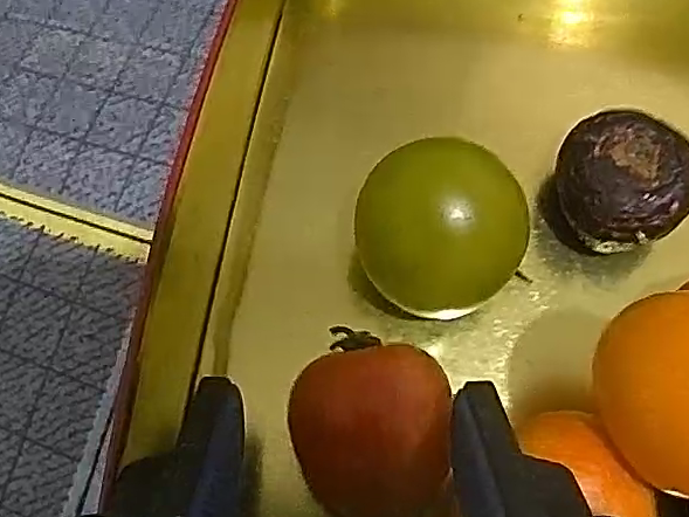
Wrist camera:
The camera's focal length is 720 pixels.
Q1. Could you tell me the width of the green fruit located at (440, 219)?
A: 0.102 meters
B: 0.035 meters
C: 0.175 meters
D: 0.060 meters
A1. B

